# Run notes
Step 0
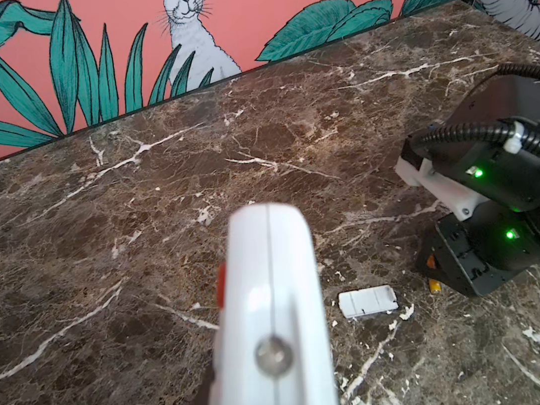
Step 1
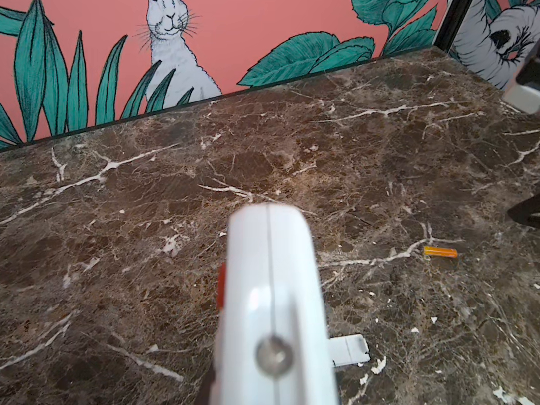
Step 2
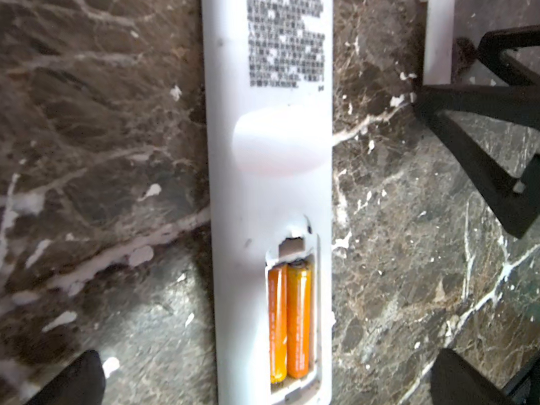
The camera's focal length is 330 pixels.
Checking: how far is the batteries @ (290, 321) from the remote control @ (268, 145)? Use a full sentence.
From the batteries @ (290, 321) to the remote control @ (268, 145) it is 65 mm.
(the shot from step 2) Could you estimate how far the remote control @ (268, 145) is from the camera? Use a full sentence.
The image puts the remote control @ (268, 145) at a depth of 111 mm.
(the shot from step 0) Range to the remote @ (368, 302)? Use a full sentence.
Relative to the camera, the remote @ (368, 302) sits at a depth of 376 mm.
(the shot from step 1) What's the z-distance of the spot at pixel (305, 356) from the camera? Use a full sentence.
The range from the camera to the spot at pixel (305, 356) is 65 mm.
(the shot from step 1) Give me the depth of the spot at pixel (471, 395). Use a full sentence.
The distance between the lens and the spot at pixel (471, 395) is 348 mm.
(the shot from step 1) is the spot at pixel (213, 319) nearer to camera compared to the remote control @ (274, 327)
No.
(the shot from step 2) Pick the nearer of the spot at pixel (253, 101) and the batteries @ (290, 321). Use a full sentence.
When the spot at pixel (253, 101) and the batteries @ (290, 321) are compared by distance to the camera, the closer is the spot at pixel (253, 101).
